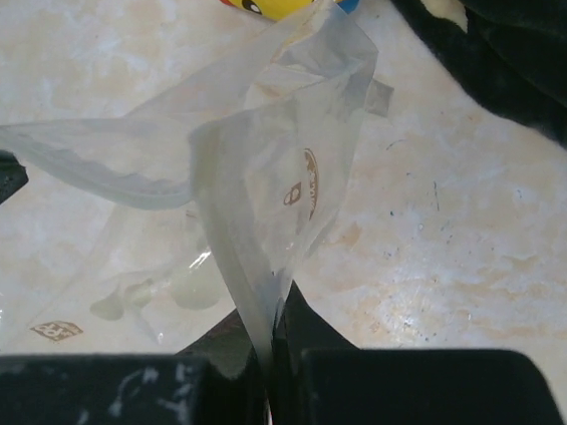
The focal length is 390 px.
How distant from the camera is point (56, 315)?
1.141 ft

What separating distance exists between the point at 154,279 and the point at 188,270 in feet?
0.102

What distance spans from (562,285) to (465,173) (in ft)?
0.391

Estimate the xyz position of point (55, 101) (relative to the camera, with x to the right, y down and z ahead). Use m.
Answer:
(-0.210, -0.102, 0.362)

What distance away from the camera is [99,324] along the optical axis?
341 mm

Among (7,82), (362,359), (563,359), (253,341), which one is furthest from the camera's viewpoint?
(7,82)

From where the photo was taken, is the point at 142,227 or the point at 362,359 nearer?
the point at 362,359

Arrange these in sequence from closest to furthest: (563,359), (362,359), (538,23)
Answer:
(362,359) < (538,23) < (563,359)

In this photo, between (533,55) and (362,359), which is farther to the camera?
(533,55)

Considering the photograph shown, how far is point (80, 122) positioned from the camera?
35.7cm

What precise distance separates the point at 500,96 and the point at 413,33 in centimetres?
8.7

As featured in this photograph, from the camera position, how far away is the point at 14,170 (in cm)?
16.7

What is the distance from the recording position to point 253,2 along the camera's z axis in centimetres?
30.5

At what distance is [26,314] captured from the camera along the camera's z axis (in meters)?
0.364

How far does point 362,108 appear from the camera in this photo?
0.328m

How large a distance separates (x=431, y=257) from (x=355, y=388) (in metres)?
0.315

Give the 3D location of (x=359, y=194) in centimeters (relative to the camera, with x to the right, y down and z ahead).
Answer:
(6.4, -1.5, 33.1)

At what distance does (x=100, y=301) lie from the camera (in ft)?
1.119

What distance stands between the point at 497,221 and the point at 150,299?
0.299m

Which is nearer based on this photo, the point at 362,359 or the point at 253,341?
the point at 362,359

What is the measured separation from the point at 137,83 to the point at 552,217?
1.212 ft

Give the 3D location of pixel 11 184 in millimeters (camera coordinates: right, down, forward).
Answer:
(-116, -12, 168)

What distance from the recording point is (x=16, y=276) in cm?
36.6
